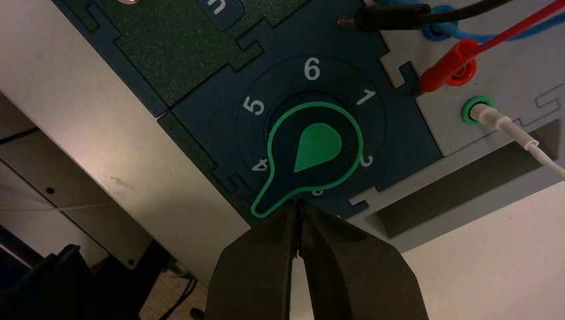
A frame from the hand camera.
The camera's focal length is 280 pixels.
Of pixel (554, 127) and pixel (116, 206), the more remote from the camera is pixel (116, 206).
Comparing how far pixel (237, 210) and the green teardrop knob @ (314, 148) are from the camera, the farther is pixel (237, 210).
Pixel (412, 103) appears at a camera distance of 13 centimetres.
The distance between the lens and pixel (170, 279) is 114 centimetres.
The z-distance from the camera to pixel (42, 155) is 37 centimetres.
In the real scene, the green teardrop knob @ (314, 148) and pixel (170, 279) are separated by 121 centimetres, point to point.
